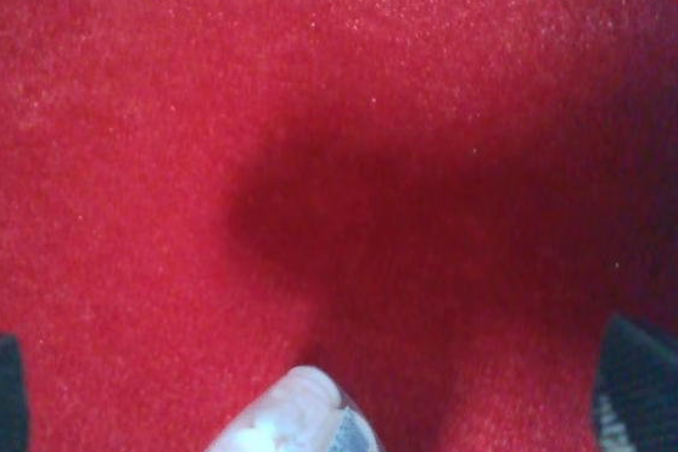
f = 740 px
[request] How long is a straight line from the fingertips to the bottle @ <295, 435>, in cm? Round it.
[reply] 1 cm
